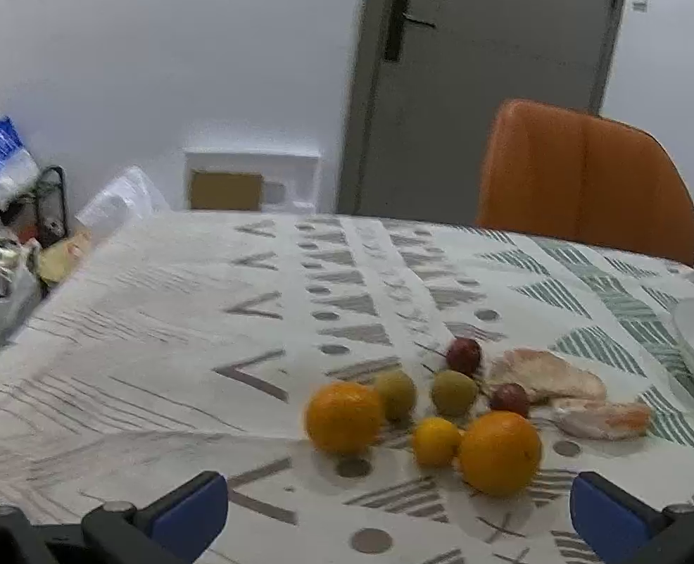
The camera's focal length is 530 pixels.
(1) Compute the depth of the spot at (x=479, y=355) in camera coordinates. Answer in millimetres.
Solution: 322 millimetres from the camera.
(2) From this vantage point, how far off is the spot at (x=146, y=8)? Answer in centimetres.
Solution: It's roughly 148 centimetres from the lens.
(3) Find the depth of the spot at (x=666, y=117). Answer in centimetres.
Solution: I'd estimate 131 centimetres.
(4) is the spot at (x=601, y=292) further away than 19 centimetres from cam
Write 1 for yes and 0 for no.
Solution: 1
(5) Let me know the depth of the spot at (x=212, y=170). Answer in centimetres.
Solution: Somewhere near 169 centimetres.
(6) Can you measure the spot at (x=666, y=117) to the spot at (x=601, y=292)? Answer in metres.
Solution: Close to 1.21 metres.
